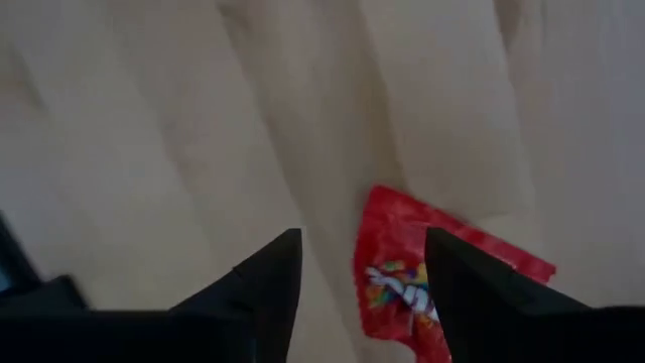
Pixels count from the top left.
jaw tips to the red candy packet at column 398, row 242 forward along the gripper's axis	14 mm
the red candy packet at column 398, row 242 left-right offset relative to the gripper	17 mm right
